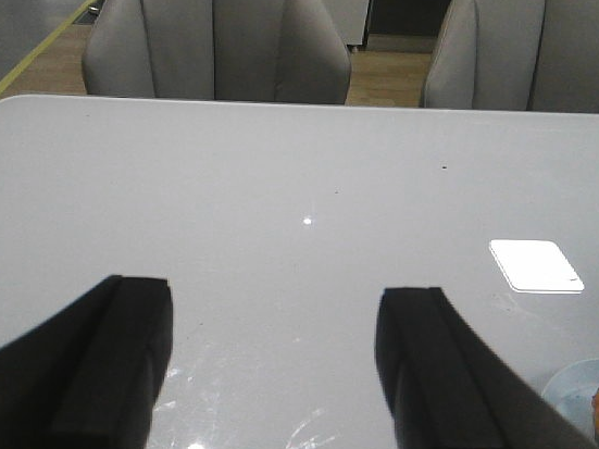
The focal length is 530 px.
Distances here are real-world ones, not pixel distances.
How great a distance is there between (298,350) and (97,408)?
0.379 meters

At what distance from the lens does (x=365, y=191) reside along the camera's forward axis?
2.123 feet

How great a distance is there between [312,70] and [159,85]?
30.3cm

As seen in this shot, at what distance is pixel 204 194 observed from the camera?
2.031ft

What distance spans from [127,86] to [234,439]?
30.18 inches

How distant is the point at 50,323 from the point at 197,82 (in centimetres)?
104.0

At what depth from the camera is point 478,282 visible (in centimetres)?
53.3

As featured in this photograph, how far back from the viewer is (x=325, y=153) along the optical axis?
0.715 metres

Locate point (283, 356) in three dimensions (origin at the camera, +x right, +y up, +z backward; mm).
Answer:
(-13, -107, -442)

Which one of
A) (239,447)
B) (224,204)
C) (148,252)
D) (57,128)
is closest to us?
(239,447)

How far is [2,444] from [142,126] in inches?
28.24

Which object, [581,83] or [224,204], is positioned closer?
[224,204]

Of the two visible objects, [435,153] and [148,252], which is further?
[435,153]

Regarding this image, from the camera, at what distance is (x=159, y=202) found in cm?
59.8

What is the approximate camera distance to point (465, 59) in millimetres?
970

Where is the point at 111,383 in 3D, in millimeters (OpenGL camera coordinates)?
(-29, -24, -82)

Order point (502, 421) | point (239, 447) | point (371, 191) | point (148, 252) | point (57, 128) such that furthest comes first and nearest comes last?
point (57, 128)
point (371, 191)
point (148, 252)
point (239, 447)
point (502, 421)

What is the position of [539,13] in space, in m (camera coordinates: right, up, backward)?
(0.452, 0.398, -1.007)

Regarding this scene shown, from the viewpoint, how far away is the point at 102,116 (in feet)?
2.469

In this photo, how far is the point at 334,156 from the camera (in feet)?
2.344

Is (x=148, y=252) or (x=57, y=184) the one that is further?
(x=57, y=184)

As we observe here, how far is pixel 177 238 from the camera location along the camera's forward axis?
0.549m

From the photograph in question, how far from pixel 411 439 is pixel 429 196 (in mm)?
586
